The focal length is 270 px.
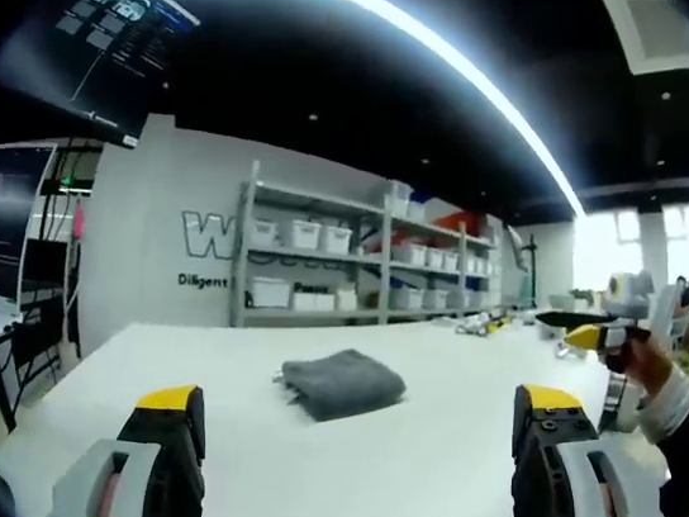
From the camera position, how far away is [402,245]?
10.922 feet

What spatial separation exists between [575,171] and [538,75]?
2.218 metres

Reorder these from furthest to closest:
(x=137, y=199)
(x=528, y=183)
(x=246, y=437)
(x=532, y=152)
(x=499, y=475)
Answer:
(x=528, y=183) → (x=532, y=152) → (x=137, y=199) → (x=246, y=437) → (x=499, y=475)

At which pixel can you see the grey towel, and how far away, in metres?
(341, 383), 0.407 metres

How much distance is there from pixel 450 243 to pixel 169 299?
4.158 meters

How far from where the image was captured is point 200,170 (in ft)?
8.210

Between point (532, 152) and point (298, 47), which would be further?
point (532, 152)

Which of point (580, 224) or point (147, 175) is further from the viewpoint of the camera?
point (580, 224)

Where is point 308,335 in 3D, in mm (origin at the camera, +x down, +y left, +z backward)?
(315, 151, -1072)

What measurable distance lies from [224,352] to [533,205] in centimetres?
564.2

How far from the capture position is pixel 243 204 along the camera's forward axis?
2723 millimetres

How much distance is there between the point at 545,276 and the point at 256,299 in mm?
5885

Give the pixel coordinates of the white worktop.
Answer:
(426,501)

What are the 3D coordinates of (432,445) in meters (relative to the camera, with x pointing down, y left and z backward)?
(0.248, -0.116, -0.280)

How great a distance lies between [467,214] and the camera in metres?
4.875

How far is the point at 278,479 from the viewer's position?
0.204 metres

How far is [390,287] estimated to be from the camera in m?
3.749

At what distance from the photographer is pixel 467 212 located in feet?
16.050

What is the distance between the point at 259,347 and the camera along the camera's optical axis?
2.559ft
